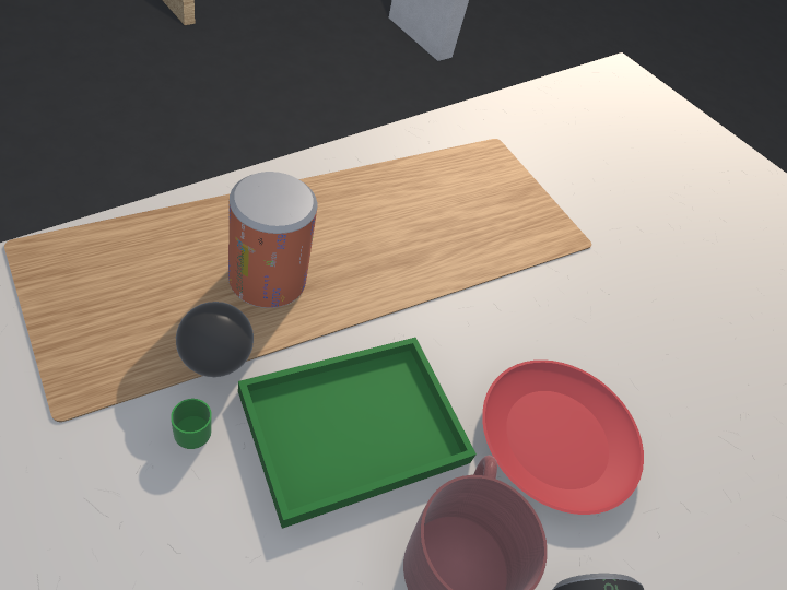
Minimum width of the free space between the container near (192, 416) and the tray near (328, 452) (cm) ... 2.9 centimeters
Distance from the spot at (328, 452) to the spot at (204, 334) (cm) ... 13.8 centimeters
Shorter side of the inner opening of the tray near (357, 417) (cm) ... 11.3 centimeters
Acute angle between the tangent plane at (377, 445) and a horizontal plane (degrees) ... 0°
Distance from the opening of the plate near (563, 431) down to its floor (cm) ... 1.3 centimeters
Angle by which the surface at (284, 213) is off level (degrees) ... 0°
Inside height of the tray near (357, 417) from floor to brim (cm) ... 1.2 centimeters
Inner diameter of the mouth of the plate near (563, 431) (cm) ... 14.4 centimeters
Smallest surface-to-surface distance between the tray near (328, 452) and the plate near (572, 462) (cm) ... 1.4 centimeters
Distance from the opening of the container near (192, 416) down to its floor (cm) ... 2.6 centimeters
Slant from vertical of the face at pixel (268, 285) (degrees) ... 0°
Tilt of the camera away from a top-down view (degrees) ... 40°
